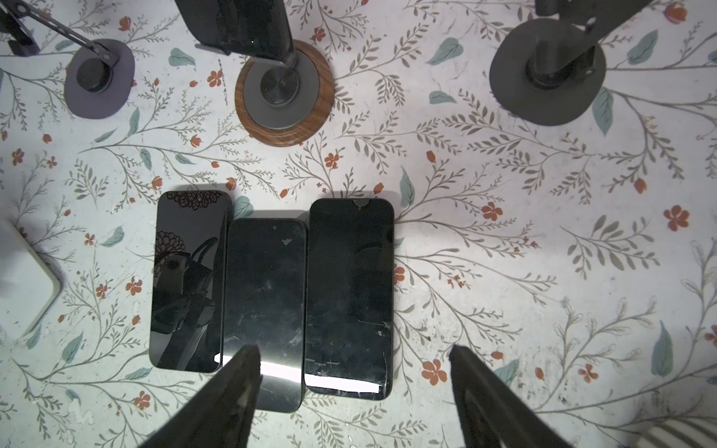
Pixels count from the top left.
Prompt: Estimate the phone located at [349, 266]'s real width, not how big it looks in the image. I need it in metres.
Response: I'd put it at 0.069 m.

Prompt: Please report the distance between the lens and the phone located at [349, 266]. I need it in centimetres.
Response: Somewhere near 20.2 cm.

